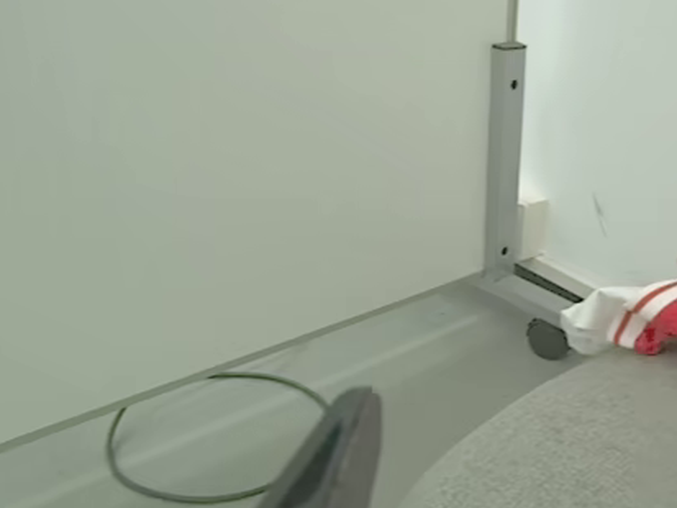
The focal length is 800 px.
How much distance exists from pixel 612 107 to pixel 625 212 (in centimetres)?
12.6

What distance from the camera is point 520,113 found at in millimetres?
982

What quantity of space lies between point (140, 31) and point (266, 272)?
9.82 inches

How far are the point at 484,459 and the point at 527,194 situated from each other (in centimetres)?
81.5

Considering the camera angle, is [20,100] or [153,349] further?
[153,349]

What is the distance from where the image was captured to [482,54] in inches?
37.48

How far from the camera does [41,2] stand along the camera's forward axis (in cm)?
67.8

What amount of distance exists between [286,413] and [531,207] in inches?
17.11

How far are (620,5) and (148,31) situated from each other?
1.686 ft

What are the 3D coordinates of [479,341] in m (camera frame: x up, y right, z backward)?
(-0.117, 0.189, -1.075)

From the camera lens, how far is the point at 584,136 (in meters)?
0.992

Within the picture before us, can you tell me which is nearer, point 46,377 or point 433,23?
point 46,377

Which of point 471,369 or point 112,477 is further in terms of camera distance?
point 471,369

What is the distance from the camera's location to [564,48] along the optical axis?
0.995 m

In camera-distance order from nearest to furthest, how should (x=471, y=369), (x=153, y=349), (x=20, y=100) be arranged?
(x=20, y=100) < (x=153, y=349) < (x=471, y=369)

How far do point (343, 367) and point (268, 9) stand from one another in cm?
42.2

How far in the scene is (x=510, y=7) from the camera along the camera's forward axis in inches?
37.38

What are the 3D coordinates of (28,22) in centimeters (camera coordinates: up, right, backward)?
(16.5, -22.0, -67.6)

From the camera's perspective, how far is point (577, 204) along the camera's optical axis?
1.025 m

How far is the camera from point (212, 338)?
0.836 m

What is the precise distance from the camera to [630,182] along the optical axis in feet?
3.104

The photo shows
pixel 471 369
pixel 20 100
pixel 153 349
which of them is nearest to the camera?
pixel 20 100

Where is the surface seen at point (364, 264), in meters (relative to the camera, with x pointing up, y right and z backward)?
(-0.012, 0.031, -0.932)
